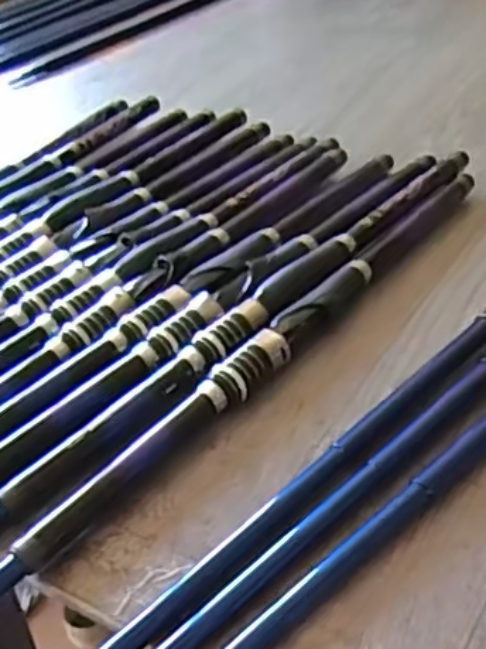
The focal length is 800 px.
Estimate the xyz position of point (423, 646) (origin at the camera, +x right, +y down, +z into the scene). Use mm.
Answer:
(86, 153, 371)

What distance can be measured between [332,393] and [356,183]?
0.931ft

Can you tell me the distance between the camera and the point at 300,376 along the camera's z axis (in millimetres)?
545

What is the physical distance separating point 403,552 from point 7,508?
224 millimetres

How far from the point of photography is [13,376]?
0.546 meters

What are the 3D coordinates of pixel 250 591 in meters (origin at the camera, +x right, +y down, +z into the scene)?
(0.004, 0.138, 0.402)

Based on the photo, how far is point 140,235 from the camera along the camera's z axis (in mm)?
671

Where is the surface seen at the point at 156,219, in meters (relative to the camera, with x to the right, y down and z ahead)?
(-0.075, -0.088, 0.695)

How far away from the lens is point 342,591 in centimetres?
40.5

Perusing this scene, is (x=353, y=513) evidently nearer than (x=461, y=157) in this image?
Yes

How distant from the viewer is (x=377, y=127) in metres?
0.874

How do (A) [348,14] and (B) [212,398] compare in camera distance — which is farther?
(A) [348,14]

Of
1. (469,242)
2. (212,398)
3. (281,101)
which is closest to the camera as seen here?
(212,398)

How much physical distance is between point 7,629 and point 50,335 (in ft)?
0.862

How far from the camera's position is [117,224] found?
27.99 inches

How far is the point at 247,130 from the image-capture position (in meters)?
0.852

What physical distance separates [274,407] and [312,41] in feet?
2.513

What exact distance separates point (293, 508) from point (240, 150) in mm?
465

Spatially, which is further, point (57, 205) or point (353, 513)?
point (57, 205)

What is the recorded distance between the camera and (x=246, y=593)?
401 millimetres

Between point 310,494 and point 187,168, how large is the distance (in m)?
0.427

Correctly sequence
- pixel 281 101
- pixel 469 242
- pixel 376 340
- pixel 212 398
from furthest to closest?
pixel 281 101 → pixel 469 242 → pixel 376 340 → pixel 212 398

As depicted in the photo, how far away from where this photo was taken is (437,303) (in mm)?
620
